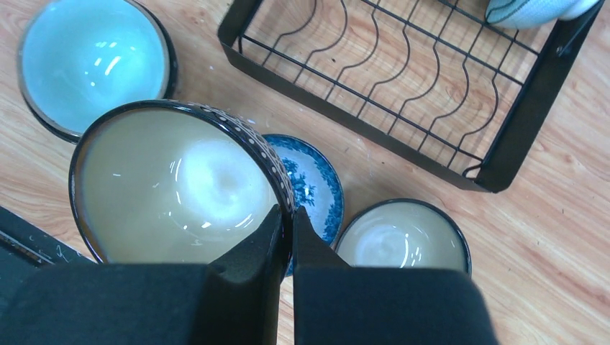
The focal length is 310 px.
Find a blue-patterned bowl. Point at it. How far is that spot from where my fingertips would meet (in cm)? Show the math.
Where the fingertips would meet: pixel (289, 211), depth ~ 14.9 cm
Blue-patterned bowl: pixel (314, 179), depth ~ 28.4 cm
Ahead = object depth - fingertip depth = 28.4 - 14.9 = 13.5 cm
Right of the fingertips ~ 1.7 cm
Down from the fingertips ~ -1.2 cm
Distance = sqrt(ahead**2 + right**2 + down**2) = sqrt(13.5**2 + 1.7**2 + (-1.2)**2) = 13.7 cm
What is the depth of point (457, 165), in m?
0.336
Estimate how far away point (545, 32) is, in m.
0.326
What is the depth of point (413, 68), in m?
0.334
